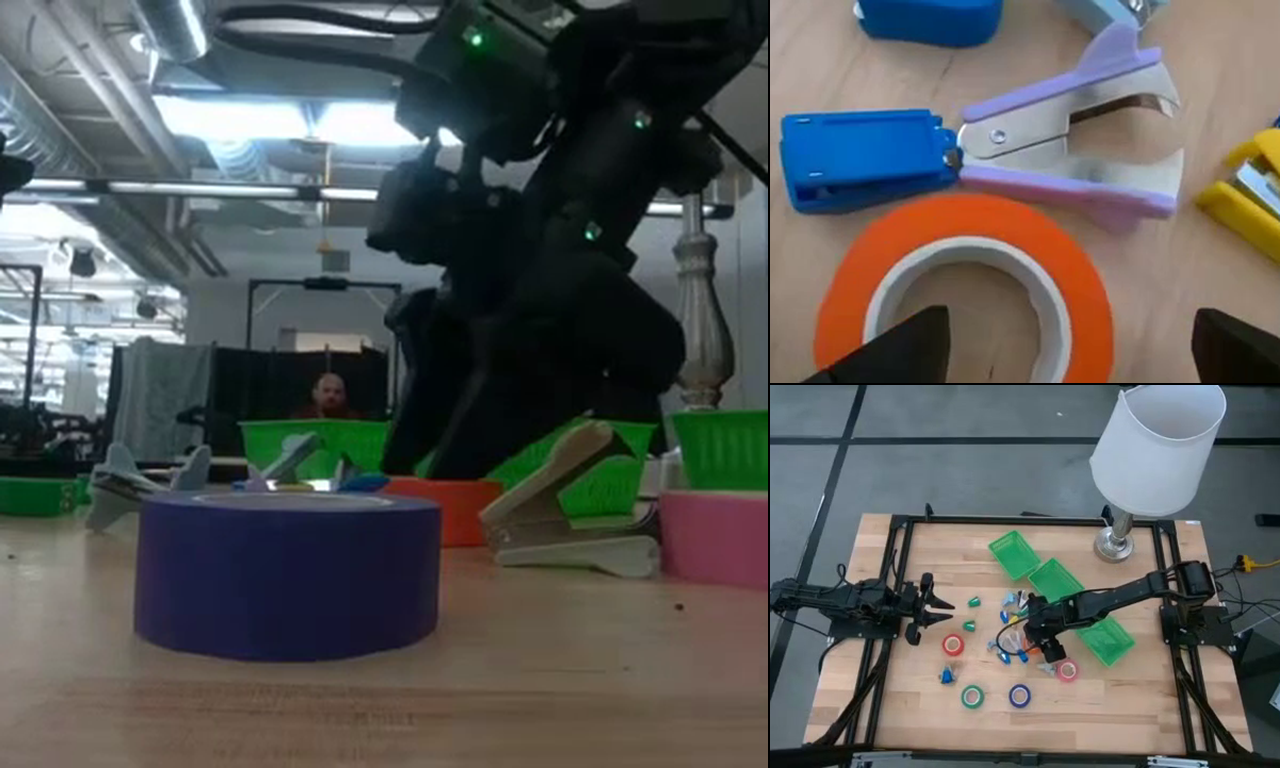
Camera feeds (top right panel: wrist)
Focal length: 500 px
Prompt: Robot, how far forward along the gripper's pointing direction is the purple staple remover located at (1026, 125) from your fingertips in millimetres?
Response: 32 millimetres

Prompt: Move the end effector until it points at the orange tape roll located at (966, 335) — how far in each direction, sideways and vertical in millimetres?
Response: left: 27 millimetres, then down: 10 millimetres

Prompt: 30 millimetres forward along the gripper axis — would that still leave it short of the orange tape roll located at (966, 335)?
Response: no

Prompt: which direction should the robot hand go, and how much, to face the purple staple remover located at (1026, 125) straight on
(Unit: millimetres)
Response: left: 12 millimetres, then up: 40 millimetres

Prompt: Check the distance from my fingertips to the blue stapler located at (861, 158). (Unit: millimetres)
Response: 60 millimetres

